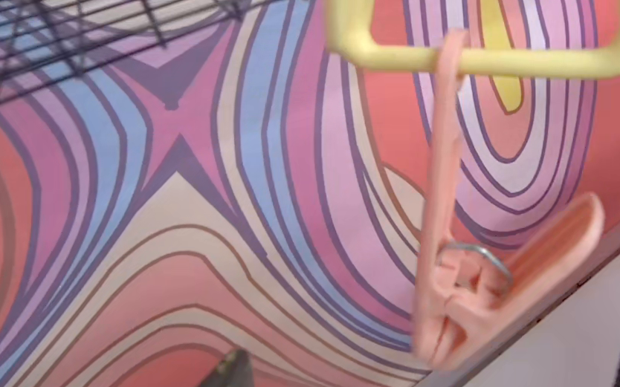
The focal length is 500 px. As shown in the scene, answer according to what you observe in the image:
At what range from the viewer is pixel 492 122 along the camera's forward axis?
374mm

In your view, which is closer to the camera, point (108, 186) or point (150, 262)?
point (108, 186)

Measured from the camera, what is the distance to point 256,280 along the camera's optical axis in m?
0.359

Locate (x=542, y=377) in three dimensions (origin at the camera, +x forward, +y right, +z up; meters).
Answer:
(0.401, 0.189, -0.140)

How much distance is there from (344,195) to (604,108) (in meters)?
0.264

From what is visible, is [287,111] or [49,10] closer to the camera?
[49,10]

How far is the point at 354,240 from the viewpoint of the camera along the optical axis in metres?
0.374

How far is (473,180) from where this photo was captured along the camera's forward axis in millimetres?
393

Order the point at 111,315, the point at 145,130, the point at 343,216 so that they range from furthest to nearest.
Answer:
1. the point at 343,216
2. the point at 111,315
3. the point at 145,130

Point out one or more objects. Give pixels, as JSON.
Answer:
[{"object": "pink clip", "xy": [460, 275]}]

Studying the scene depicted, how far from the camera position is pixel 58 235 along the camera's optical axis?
0.303 m

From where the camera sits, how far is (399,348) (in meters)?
0.437

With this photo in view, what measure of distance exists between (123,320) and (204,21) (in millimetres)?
168

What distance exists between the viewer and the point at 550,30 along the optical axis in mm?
354

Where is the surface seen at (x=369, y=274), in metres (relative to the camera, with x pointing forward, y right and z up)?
(0.393, 0.048, -0.055)

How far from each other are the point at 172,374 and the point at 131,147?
0.146m

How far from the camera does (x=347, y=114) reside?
328 millimetres

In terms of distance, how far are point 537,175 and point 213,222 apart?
27.1cm
